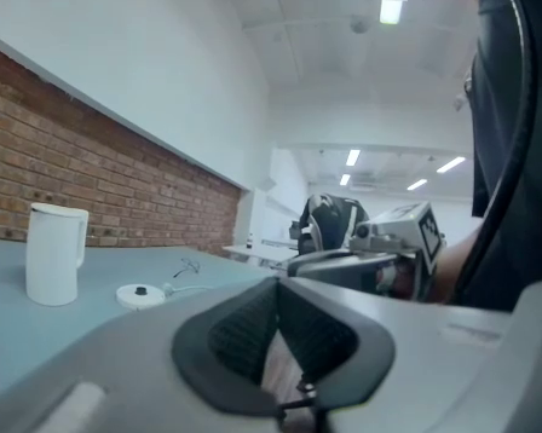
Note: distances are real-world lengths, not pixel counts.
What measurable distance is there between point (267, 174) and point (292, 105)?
3.625 feet

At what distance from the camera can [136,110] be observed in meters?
0.725

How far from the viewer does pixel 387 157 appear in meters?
3.986

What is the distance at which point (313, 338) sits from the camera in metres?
0.082

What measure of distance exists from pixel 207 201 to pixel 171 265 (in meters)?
0.920

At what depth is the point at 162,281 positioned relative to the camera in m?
0.656

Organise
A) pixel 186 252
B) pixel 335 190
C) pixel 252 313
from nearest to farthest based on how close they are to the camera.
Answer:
pixel 252 313 < pixel 186 252 < pixel 335 190

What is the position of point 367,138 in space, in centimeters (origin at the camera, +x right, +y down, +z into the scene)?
(124.2, -96.6, 203.7)

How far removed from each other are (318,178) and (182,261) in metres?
5.705

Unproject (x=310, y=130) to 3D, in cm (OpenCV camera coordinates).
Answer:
(53.0, -113.7, 221.2)

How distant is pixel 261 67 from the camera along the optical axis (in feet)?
6.598

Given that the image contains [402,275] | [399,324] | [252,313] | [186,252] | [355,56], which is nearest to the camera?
[399,324]

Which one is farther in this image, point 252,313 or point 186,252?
point 186,252

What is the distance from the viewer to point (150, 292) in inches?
19.71

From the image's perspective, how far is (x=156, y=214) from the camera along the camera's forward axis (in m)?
1.151

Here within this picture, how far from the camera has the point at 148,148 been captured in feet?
3.217

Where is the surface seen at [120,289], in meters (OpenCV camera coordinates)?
(-0.443, 0.235, 0.448)

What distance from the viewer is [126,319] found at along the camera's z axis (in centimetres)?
6.0

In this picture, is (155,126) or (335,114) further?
(335,114)

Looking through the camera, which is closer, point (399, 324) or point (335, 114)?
point (399, 324)

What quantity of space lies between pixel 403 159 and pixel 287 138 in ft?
11.543

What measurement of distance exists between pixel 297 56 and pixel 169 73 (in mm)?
1866

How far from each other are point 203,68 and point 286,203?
3518mm
